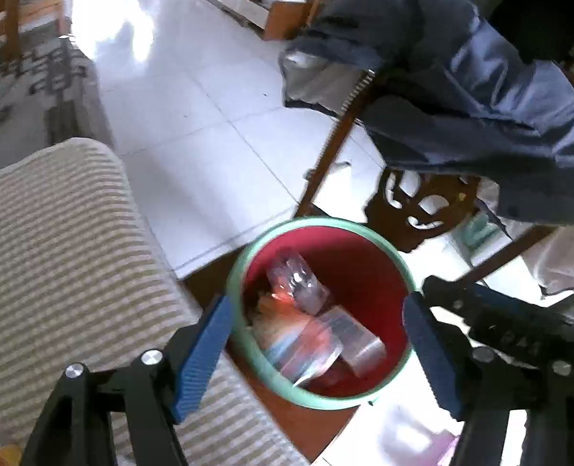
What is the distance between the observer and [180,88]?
58.33 inches

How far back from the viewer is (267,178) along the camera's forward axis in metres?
1.291

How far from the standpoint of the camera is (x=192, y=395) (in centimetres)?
7.6

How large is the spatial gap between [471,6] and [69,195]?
0.526 m

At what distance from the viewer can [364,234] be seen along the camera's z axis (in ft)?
1.291

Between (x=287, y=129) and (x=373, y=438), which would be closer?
(x=373, y=438)

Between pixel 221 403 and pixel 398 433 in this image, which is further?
pixel 398 433

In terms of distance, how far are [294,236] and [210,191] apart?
0.871 meters

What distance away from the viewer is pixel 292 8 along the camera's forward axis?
1852 millimetres

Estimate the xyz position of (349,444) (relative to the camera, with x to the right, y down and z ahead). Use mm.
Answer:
(190, 731, 804)

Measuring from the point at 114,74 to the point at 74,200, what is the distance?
178.6cm

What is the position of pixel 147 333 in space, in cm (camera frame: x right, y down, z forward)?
(-10.7, 7.6, 19.6)

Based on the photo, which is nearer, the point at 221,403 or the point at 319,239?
the point at 221,403

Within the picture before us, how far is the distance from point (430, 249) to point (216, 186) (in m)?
1.038

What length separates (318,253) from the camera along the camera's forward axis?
0.432m

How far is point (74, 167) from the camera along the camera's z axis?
0.802 ft

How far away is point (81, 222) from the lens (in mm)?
221
